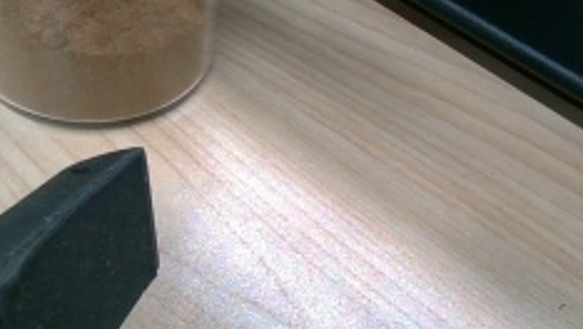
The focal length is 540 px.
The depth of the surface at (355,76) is 0.217m.
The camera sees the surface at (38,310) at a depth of 0.067m.
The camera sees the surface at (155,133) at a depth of 0.187m.
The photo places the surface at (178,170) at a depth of 0.180m.
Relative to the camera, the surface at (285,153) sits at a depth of 0.189m.
